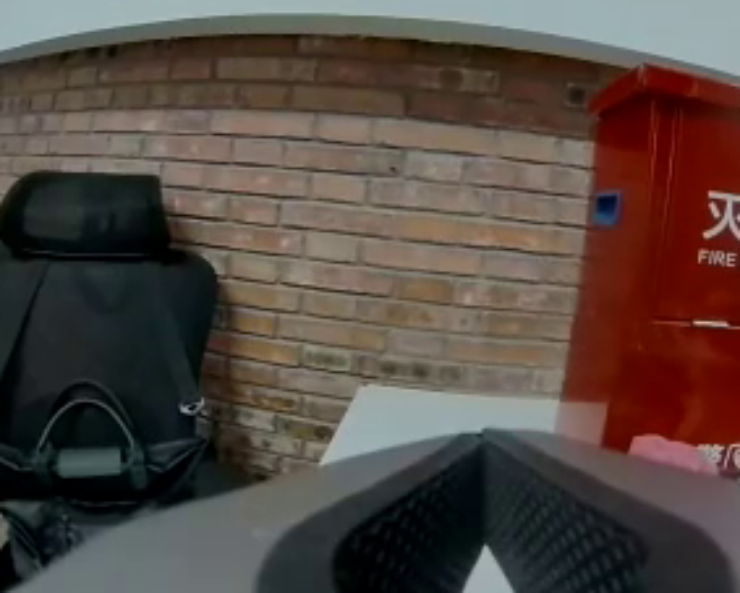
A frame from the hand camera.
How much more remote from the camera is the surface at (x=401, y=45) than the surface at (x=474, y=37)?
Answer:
10.9 centimetres.
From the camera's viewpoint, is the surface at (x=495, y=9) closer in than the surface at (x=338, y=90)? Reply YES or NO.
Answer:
YES.
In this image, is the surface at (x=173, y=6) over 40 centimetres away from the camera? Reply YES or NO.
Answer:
YES.
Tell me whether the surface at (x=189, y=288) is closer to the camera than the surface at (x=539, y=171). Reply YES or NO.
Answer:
NO.
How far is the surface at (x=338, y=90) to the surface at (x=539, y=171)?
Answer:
42.8 centimetres.
